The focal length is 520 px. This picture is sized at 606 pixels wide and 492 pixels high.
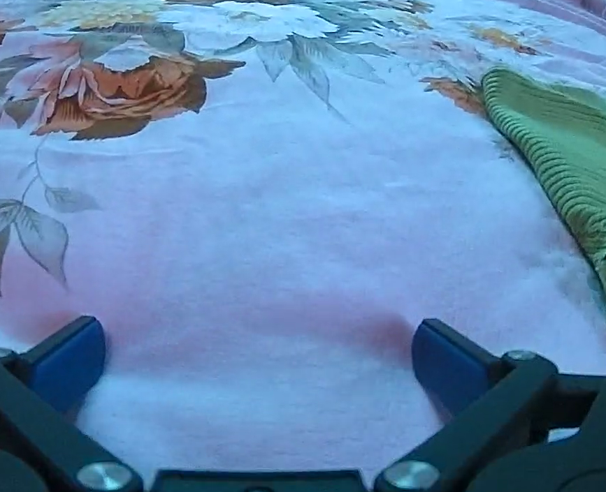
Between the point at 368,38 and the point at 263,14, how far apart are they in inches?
3.27

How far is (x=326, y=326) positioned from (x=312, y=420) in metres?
0.028

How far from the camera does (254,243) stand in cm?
15.1

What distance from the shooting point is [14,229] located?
0.139 metres

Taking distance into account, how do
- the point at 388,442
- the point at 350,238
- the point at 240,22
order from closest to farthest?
the point at 388,442
the point at 350,238
the point at 240,22

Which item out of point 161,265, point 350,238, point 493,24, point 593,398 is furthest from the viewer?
point 493,24

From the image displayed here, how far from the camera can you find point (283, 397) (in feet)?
0.367

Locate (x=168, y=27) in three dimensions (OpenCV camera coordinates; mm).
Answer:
(-86, -140, 303)

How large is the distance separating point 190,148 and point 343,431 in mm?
123

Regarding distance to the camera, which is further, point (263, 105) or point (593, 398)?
point (263, 105)

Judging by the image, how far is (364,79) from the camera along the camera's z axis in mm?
269

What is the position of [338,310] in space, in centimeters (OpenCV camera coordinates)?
(0.9, 1.7, 13.5)

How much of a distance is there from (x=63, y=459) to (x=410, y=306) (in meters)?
0.101

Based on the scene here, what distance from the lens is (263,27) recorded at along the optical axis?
0.325 m

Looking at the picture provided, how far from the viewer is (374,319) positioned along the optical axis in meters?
0.134

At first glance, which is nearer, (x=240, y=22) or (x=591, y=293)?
(x=591, y=293)

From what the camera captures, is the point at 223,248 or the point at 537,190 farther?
the point at 537,190

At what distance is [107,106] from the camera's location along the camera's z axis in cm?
20.8

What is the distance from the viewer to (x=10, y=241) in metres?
0.135

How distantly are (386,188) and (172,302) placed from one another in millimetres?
91

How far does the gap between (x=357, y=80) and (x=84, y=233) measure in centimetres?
17.6

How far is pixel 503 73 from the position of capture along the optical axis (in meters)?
0.272

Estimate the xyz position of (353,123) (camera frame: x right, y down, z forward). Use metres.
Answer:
(0.022, -0.053, 0.223)
